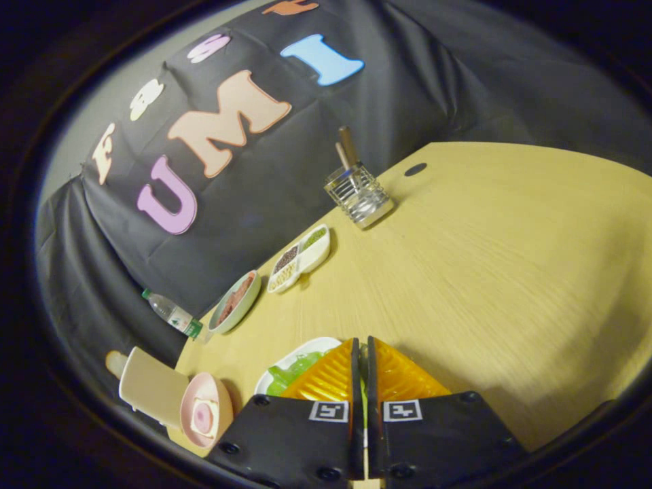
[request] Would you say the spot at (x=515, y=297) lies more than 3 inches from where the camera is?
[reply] yes
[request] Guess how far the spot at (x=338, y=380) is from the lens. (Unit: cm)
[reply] 8.8 centimeters
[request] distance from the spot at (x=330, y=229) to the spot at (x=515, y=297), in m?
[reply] 0.419 meters
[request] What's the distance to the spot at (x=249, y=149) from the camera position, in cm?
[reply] 66.4 centimeters
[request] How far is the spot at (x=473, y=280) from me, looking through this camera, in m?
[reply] 0.141 meters
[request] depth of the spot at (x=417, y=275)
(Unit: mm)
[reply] 194 millimeters
